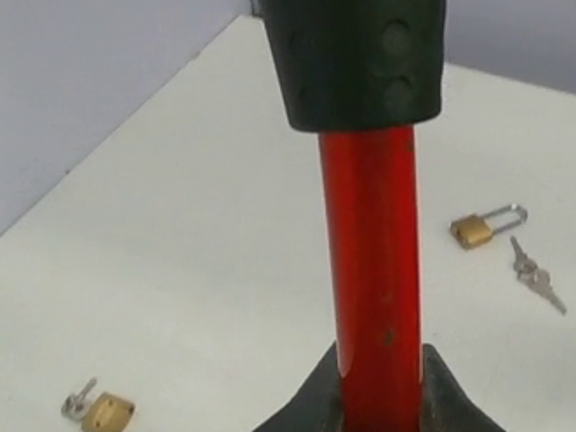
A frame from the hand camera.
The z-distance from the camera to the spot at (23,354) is 57 cm.
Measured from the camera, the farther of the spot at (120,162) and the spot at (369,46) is the spot at (120,162).
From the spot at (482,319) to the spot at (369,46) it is 49 cm.
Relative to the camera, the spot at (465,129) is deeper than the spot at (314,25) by 63 cm.
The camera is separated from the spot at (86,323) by 58 cm.
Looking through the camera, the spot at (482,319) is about 53 cm away.
